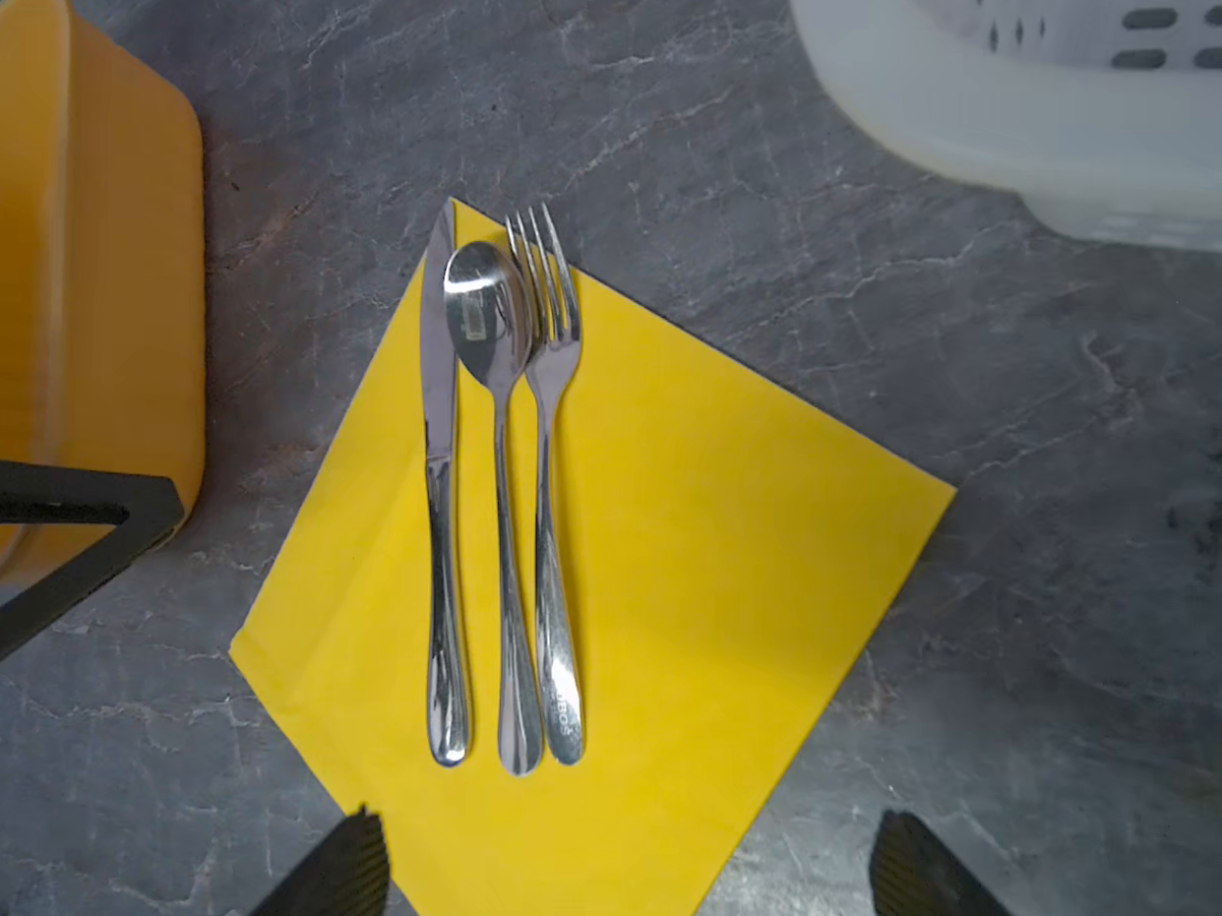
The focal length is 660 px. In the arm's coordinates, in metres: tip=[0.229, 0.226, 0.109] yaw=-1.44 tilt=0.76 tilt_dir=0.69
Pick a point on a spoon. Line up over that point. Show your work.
Spoon: pixel (489, 315)
Spot straight below the gripper: (779, 721)
Offset right in the image ≈ -0.088 m
Offset up in the image ≈ 0.118 m
Image right, in the arm's axes = (cos(yaw), sin(yaw)) = (cos(-1.44), sin(-1.44)) = (0.130, -0.991)
Image up, in the arm's axes = (-sin(yaw), cos(yaw)) = (0.991, 0.130)
Move = offset right * image right + offset up * image up = -0.088 * (0.130, -0.991) + 0.118 * (0.991, 0.130) = (0.105, 0.103) m
Goal = tip + move = (0.229, 0.226) + (0.105, 0.103) = (0.334, 0.329) m
Distance to move = sqrt(0.105^2 + 0.103^2) = 0.147 m
Lined up before the move (within 0.02 m)? 0.147 >= 0.02, so no
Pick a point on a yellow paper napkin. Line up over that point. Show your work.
Yellow paper napkin: pixel (745, 528)
Spot straight below the gripper: (779, 721)
Offset right in the image ≈ -0.008 m
Offset up in the image ≈ 0.049 m
Image right, in the arm's axes = (cos(yaw), sin(yaw)) = (cos(-1.44), sin(-1.44)) = (0.130, -0.991)
Image up, in the arm's axes = (-sin(yaw), cos(yaw)) = (0.991, 0.130)
Move = offset right * image right + offset up * image up = -0.008 * (0.130, -0.991) + 0.049 * (0.991, 0.130) = (0.048, 0.014) m
Goal = tip + move = (0.229, 0.226) + (0.048, 0.014) = (0.277, 0.240) m
Distance to move = sqrt(0.048^2 + 0.014^2) = 0.050 m
Lined up before the move (within 0.02 m)? 0.050 >= 0.02, so no
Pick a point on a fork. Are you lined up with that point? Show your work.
Fork: pixel (541, 254)
Spot straight below the gripper: (779, 721)
Offset right in the image ≈ -0.075 m
Offset up in the image ≈ 0.140 m
Image right, in the arm's axes = (cos(yaw), sin(yaw)) = (cos(-1.44), sin(-1.44)) = (0.130, -0.991)
Image up, in the arm's axes = (-sin(yaw), cos(yaw)) = (0.991, 0.130)
Move = offset right * image right + offset up * image up = -0.075 * (0.130, -0.991) + 0.140 * (0.991, 0.130) = (0.129, 0.093) m
Goal = tip + move = (0.229, 0.226) + (0.129, 0.093) = (0.358, 0.319) m
Distance to move = sqrt(0.129^2 + 0.093^2) = 0.159 m
Lined up (within 0.02 m)? 0.159 >= 0.02, so no
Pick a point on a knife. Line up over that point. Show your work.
Knife: pixel (450, 717)
Spot straight below the gripper: (779, 721)
Offset right in the image ≈ -0.111 m
Offset up in the image ≈ -0.007 m
Image right, in the arm's axes = (cos(yaw), sin(yaw)) = (cos(-1.44), sin(-1.44)) = (0.130, -0.991)
Image up, in the arm's axes = (-sin(yaw), cos(yaw)) = (0.991, 0.130)
Move = offset right * image right + offset up * image up = -0.111 * (0.130, -0.991) + (-0.007) * (0.991, 0.130) = (-0.021, 0.109) m
Goal = tip + move = (0.229, 0.226) + (-0.021, 0.109) = (0.208, 0.335) m
Distance to move = sqrt((-0.021)^2 + 0.109^2) = 0.111 m
Lined up before the move (within 0.02 m)? 0.111 >= 0.02, so no
